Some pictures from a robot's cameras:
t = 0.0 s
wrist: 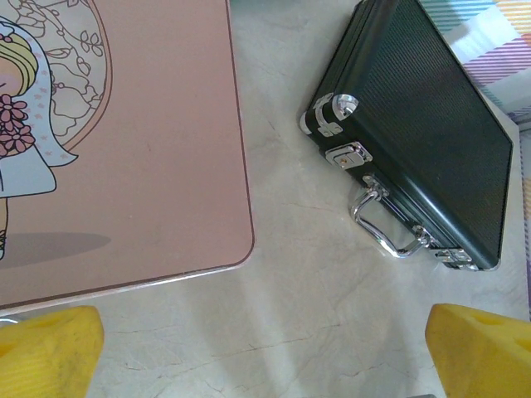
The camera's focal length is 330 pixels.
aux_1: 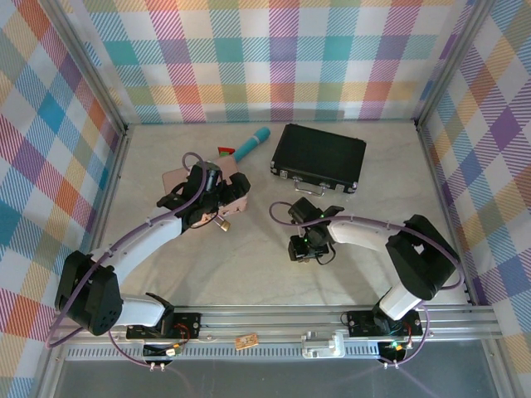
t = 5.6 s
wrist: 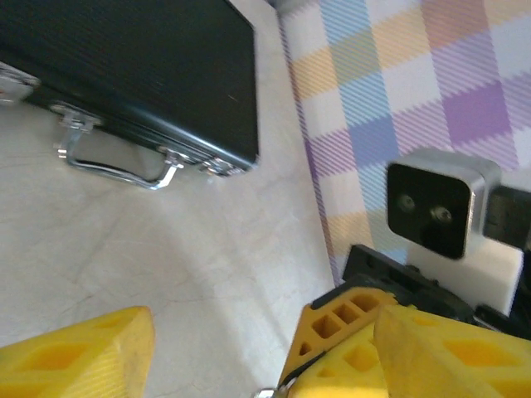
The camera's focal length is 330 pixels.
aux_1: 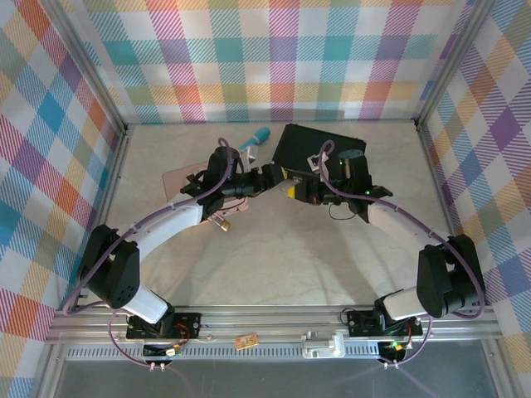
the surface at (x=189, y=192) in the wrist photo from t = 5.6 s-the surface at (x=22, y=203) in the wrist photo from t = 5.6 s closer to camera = The surface at (x=22, y=203) in the wrist photo from t = 5.6 s
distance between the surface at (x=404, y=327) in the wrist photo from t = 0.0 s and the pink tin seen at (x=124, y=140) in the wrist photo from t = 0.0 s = 363mm
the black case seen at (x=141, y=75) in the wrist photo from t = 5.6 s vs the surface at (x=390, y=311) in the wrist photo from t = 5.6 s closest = The surface at (x=390, y=311) in the wrist photo from t = 5.6 s
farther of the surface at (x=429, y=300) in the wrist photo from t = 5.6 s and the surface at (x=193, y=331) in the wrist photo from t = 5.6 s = The surface at (x=193, y=331) in the wrist photo from t = 5.6 s
